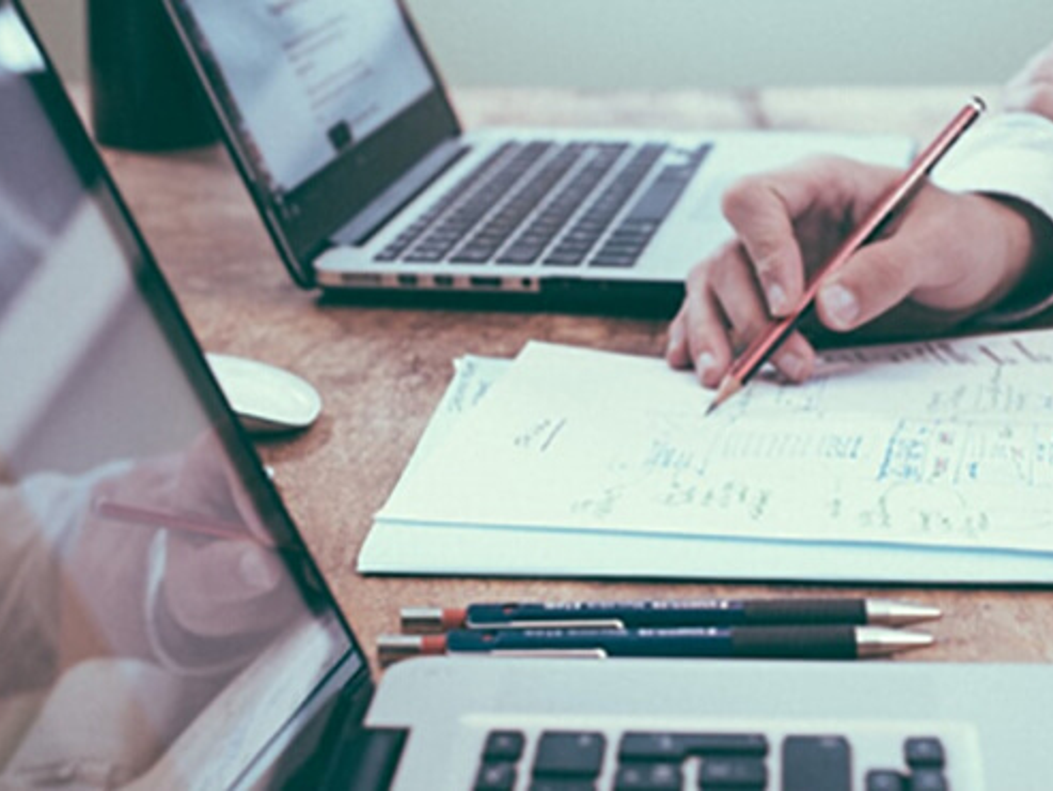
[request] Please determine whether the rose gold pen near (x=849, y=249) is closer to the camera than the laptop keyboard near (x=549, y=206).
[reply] yes
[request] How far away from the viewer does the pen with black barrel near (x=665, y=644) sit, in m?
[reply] 0.429
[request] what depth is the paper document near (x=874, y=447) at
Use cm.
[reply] 52.1
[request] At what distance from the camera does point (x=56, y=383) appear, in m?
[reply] 0.362
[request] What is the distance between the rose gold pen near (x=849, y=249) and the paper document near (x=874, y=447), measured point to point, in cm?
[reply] 9.0
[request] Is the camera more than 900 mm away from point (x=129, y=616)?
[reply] no
